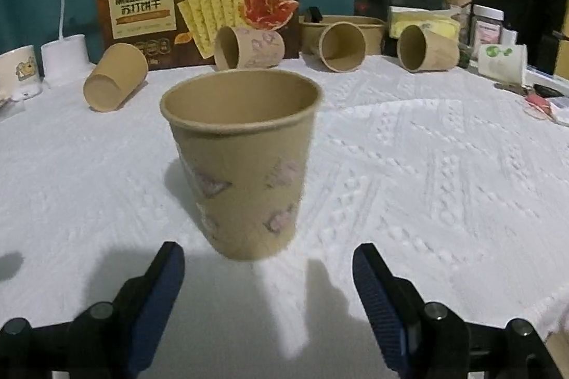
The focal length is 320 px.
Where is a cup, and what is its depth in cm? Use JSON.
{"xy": [242, 128], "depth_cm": 11.1}
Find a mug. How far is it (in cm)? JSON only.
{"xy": [14, 69], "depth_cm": 42.3}
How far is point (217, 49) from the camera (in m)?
0.446
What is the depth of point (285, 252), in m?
0.169
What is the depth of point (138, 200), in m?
0.209
